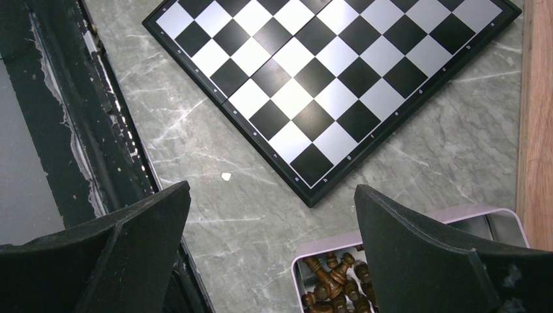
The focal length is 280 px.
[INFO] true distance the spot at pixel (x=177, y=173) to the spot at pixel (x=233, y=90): 11.2 cm
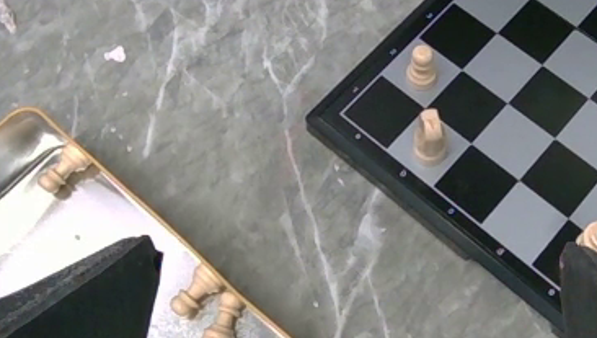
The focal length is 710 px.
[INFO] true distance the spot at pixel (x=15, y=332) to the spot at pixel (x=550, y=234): 29.3 cm
